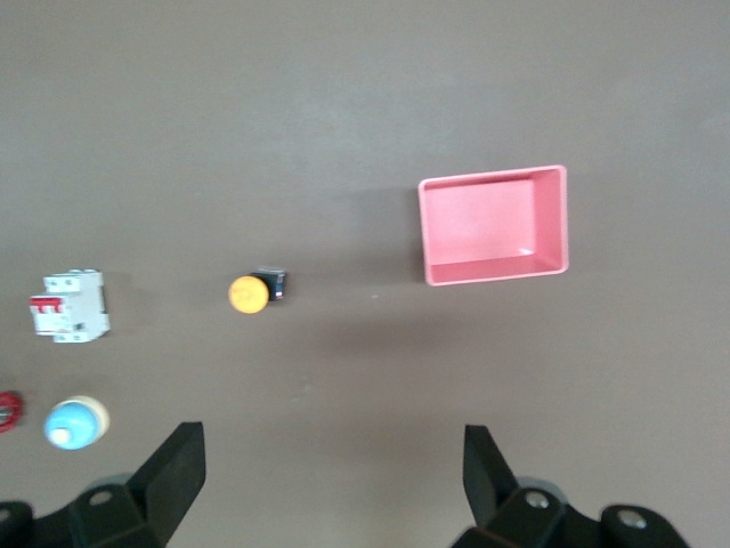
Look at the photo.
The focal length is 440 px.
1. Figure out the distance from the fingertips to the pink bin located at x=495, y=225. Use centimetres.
Something like 39.9cm.
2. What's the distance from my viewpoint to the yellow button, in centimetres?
Somewhere near 41.9cm.
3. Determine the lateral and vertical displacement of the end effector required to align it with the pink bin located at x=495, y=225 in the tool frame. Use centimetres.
Shift 16.2cm right and 7.7cm up.
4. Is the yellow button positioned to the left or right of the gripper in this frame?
Going by the photo, left.
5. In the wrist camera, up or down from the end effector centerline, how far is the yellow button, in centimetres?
I'd say 1.3cm up.
